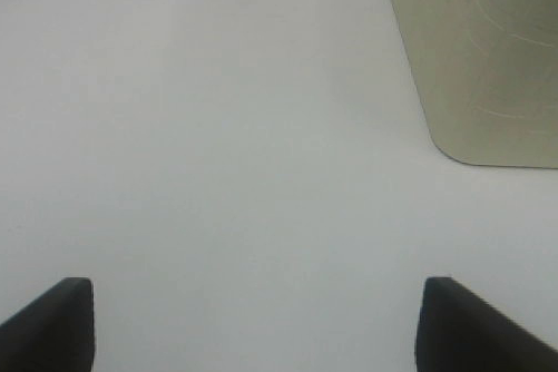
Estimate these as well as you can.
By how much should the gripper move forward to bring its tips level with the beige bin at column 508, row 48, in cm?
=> 27.4 centimeters
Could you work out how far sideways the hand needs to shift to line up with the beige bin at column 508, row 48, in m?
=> right: 0.172 meters
